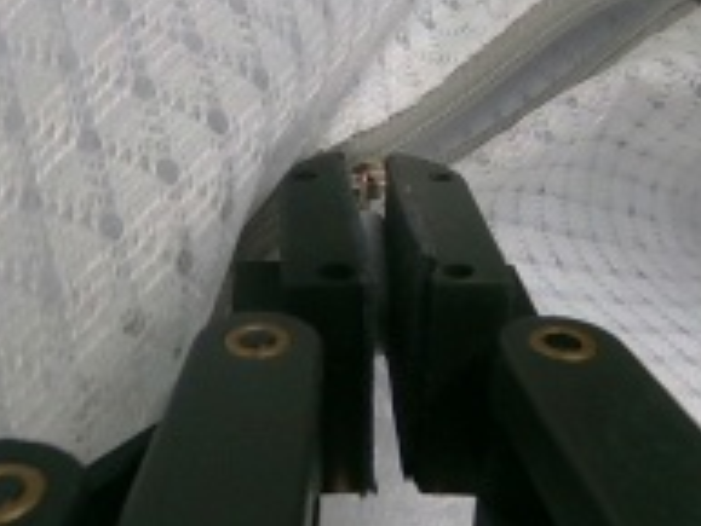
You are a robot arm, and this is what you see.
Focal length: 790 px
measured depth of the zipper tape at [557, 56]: 15.4 centimeters.
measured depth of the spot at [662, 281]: 16.7 centimeters.
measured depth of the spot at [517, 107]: 15.2 centimeters.
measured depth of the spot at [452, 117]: 14.7 centimeters.
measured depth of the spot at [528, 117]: 15.1 centimeters.
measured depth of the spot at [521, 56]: 15.2 centimeters.
